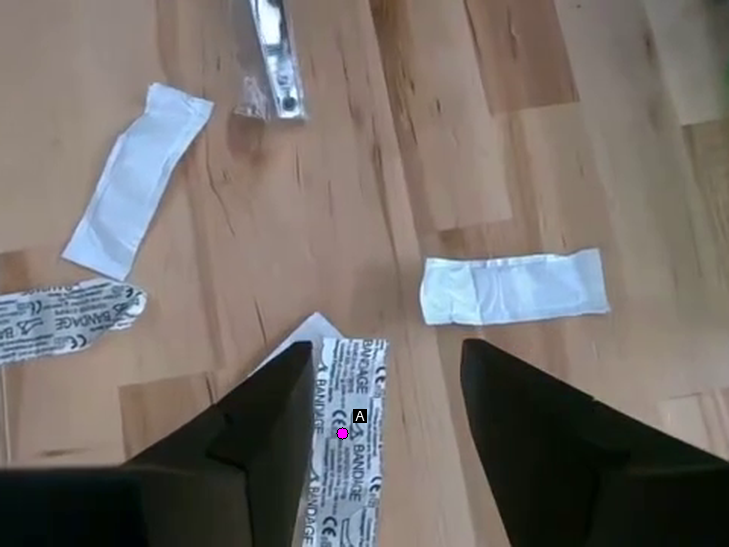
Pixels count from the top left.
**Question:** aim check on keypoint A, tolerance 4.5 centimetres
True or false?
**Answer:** False

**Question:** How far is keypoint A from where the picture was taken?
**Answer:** 19.7 centimetres

